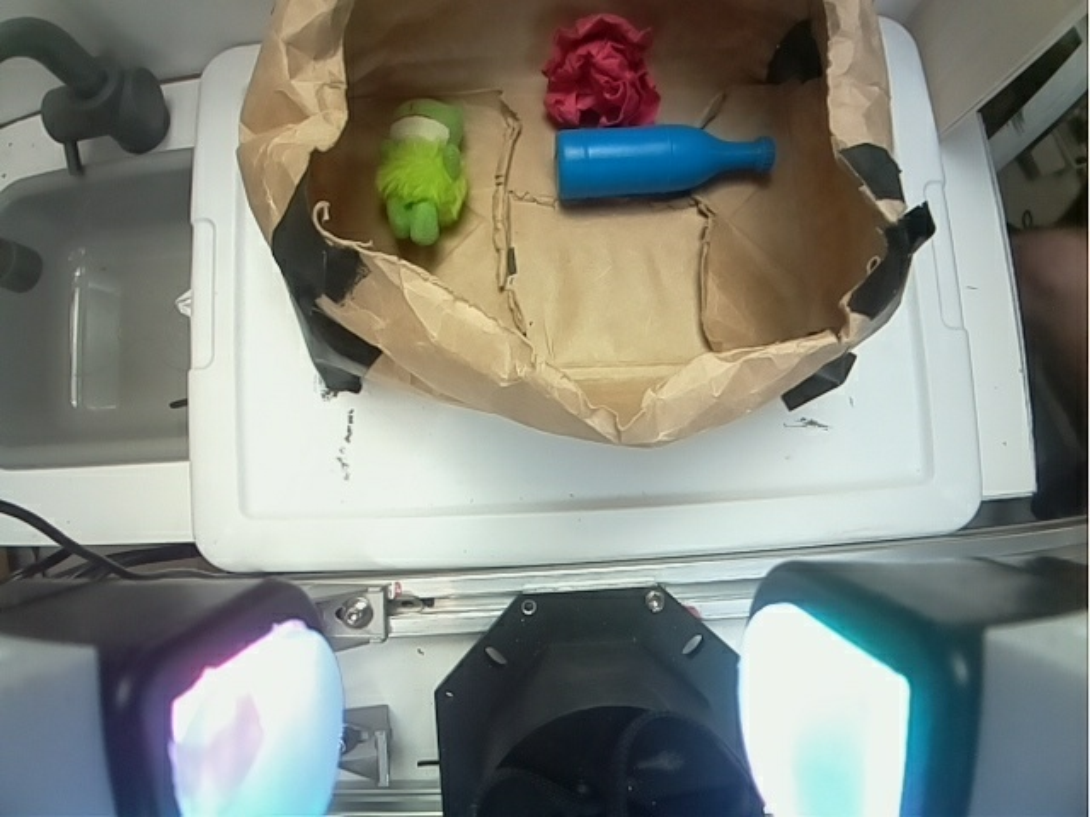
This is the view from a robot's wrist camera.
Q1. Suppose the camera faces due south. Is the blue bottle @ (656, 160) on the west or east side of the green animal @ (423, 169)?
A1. west

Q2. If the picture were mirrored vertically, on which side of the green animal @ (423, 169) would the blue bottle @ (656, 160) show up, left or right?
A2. right

